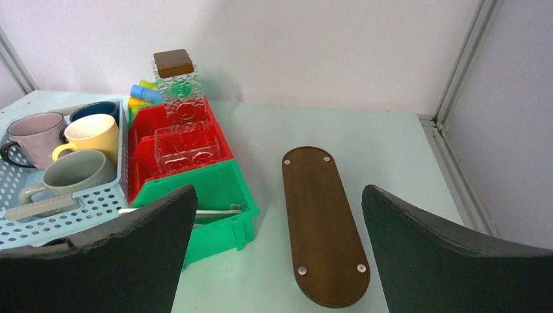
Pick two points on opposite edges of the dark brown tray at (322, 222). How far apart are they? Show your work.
Physical span ≈ 10.2 cm
Opposite edges: (288, 232), (354, 222)
Span in the image = √((354 − 288)² + (232 − 222)²) = 67 px
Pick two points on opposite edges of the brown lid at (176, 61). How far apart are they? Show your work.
Physical span ≈ 6.0 cm
Opposite edges: (156, 66), (190, 59)
Span in the image = √((190 − 156)² + (66 − 59)²) = 35 px
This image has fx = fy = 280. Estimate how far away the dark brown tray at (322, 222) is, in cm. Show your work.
Depth = focal length × physical span / span in the image = 280 × 10.2 / 67 = 42.6 cm
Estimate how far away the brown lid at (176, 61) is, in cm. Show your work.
Depth = focal length × physical span / span in the image = 280 × 6.0 / 35 = 48.0 cm
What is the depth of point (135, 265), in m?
0.088
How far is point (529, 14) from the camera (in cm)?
45.2
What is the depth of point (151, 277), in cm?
9.9
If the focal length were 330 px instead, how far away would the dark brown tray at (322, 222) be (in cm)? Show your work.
Depth = focal length × physical span / span in the image = 330 × 10.2 / 67 = 50.2 cm
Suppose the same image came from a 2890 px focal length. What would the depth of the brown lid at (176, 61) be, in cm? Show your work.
Depth = focal length × physical span / span in the image = 2890 × 6.0 / 35 = 495.4 cm
